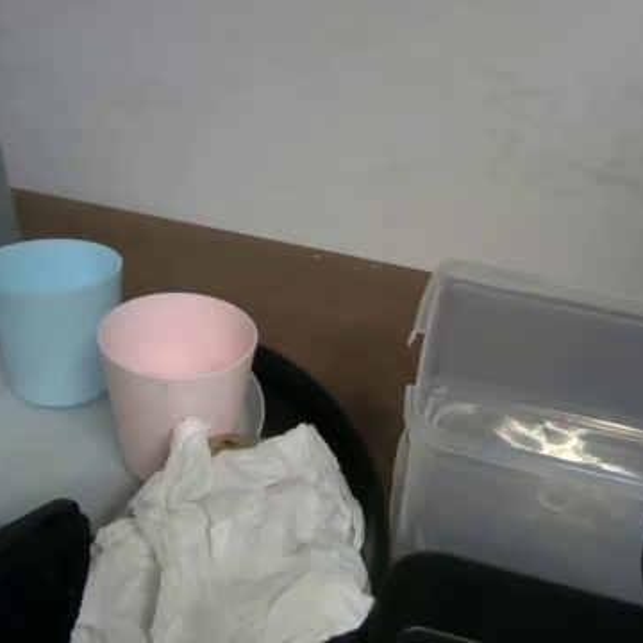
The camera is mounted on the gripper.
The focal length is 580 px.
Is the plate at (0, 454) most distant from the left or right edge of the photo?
right
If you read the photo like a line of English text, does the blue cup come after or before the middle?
before
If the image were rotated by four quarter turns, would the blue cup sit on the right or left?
left
